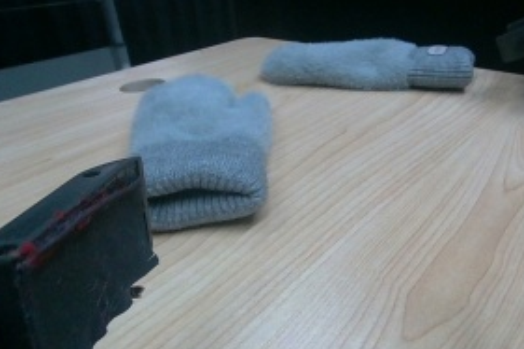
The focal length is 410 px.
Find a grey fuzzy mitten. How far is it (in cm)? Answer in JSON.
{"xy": [372, 64], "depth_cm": 41.0}
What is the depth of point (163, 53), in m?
1.286
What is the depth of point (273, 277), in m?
0.186
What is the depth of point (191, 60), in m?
0.547
